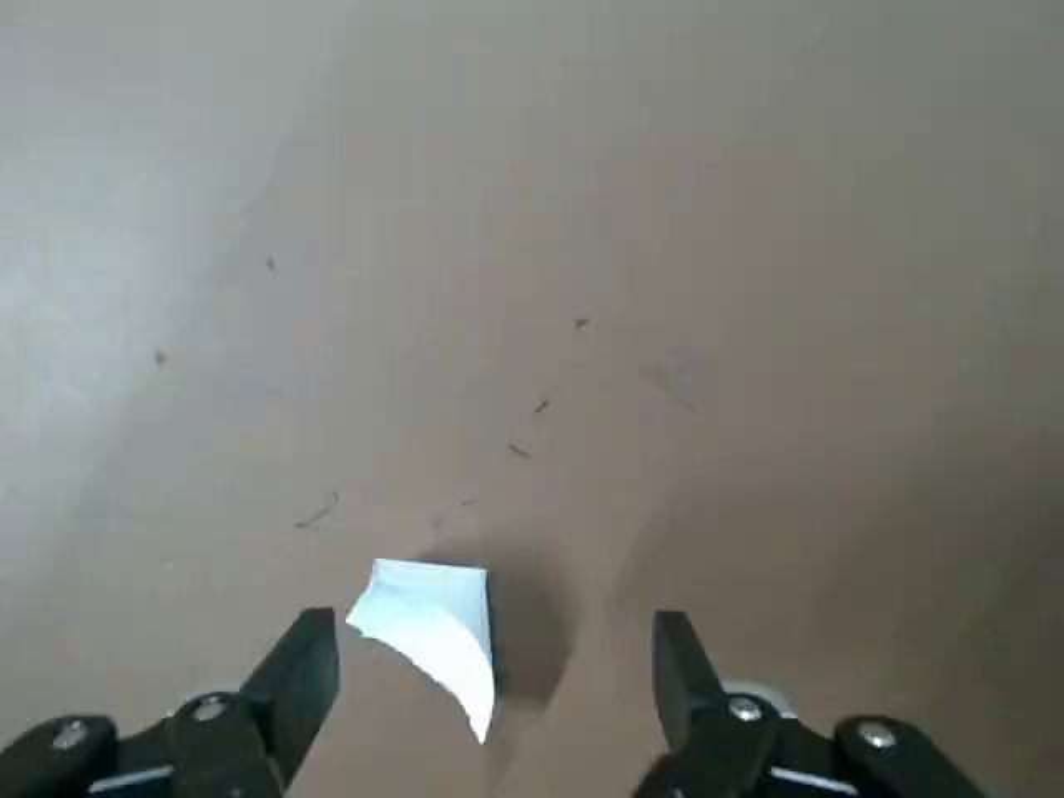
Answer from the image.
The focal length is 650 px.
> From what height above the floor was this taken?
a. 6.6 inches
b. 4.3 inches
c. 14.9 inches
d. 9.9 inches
d. 9.9 inches
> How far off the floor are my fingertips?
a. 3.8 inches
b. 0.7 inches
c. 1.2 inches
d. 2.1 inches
a. 3.8 inches
